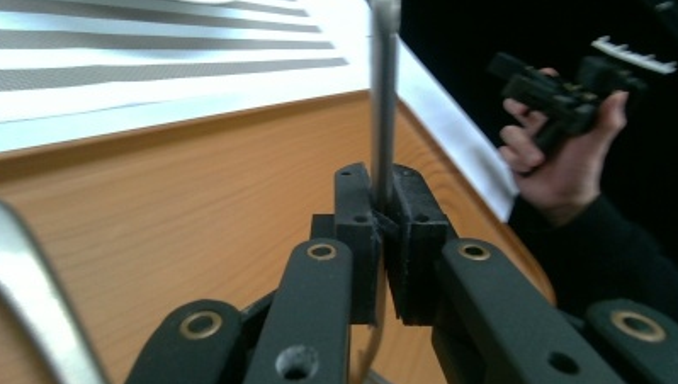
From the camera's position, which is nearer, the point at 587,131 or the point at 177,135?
the point at 177,135

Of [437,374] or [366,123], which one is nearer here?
[437,374]

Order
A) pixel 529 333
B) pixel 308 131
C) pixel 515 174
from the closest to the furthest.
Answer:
pixel 529 333 → pixel 308 131 → pixel 515 174

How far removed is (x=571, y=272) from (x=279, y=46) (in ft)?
1.358

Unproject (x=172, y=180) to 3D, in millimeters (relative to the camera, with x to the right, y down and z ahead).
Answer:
(-76, -5, 167)

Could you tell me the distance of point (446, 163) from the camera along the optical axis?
1.252 feet

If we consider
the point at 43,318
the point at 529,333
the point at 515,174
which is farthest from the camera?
the point at 515,174

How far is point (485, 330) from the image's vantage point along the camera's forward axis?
5.6cm

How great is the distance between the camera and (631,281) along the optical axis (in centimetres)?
41.0

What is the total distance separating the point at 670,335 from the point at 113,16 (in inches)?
10.32

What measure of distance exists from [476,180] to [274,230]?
30.9cm

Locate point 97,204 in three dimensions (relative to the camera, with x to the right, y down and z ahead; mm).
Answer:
(-93, 5, 140)

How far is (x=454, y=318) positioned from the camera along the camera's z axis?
7.6cm

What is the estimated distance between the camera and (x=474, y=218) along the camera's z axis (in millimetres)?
356

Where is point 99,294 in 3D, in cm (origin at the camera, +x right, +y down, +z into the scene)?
(-8.2, 3.5, 12.4)

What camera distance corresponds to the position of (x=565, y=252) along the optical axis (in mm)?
438

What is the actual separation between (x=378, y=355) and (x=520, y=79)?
0.305 meters

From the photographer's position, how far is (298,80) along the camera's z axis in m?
0.298

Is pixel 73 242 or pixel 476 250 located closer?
pixel 476 250

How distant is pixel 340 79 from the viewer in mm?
351

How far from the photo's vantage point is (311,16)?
39.4 centimetres

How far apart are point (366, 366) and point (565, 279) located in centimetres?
37.5

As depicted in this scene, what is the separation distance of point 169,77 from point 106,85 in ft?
0.122
